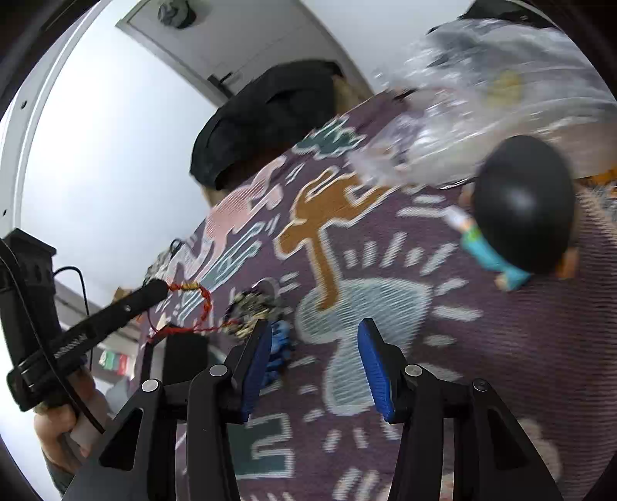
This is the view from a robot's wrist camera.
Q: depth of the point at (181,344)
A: 9.4 inches
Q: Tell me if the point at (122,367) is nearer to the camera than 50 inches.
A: no
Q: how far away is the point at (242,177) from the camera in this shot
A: 23.7 inches
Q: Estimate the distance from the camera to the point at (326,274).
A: 8.4 inches
